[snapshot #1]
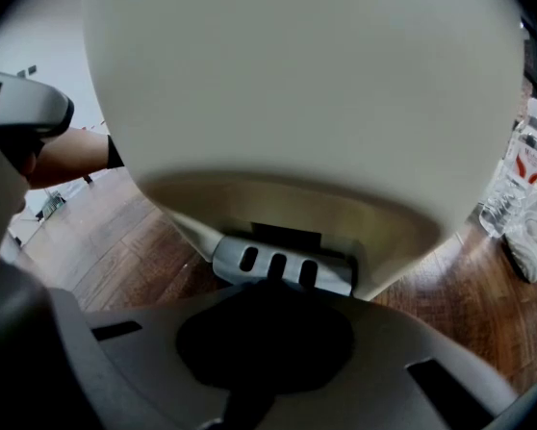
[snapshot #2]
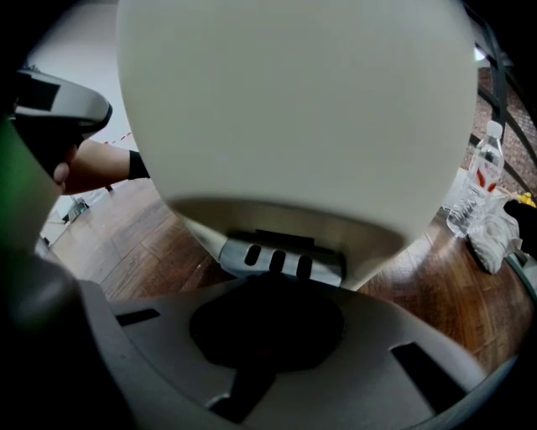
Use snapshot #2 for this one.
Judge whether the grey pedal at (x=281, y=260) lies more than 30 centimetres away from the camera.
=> No
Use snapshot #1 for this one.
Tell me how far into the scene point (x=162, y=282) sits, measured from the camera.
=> Approximately 12.4 centimetres
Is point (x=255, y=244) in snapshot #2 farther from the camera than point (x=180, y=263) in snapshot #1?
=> No
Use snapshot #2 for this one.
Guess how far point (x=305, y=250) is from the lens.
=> Approximately 10.7 centimetres
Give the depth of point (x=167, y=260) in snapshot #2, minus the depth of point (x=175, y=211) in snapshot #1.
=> 4.6 centimetres
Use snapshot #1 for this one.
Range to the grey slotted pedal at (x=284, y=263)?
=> Approximately 11.0 centimetres
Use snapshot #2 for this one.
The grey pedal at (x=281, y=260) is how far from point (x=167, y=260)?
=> Approximately 16.3 centimetres
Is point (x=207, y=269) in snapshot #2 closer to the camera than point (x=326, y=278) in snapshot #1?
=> No
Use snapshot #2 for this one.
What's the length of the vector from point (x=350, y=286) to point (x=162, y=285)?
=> Approximately 20.6 centimetres
